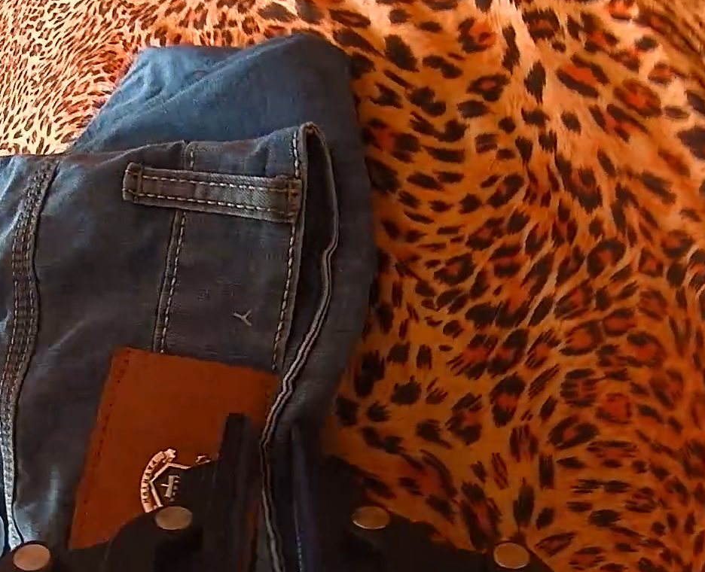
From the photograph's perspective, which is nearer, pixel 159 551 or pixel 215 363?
pixel 159 551

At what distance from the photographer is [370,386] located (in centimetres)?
14.4

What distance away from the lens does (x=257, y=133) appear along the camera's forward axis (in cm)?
14.7

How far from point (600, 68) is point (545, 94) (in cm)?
2.9

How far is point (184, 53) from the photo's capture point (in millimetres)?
169

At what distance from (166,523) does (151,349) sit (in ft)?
0.208

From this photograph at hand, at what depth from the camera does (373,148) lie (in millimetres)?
160

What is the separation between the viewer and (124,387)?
113 millimetres

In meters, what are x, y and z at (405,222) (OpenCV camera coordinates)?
(0.018, -0.021, 0.152)

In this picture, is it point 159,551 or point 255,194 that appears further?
point 255,194

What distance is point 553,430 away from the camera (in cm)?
12.7

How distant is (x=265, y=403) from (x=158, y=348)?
1.35 inches

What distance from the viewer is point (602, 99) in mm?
141

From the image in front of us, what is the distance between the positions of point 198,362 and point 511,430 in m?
0.094

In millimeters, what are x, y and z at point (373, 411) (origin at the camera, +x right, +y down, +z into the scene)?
(7, 39, 142)

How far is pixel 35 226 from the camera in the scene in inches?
4.74

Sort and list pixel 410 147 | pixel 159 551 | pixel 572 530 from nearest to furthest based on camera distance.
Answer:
pixel 159 551 < pixel 572 530 < pixel 410 147

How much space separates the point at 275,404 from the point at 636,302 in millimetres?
114

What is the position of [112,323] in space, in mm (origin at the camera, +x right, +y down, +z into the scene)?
(-69, 11, 122)

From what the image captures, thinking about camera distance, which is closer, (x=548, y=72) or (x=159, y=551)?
(x=159, y=551)

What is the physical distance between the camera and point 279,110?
0.483 feet

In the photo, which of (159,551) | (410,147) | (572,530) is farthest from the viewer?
(410,147)

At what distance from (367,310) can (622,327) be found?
8.3 cm
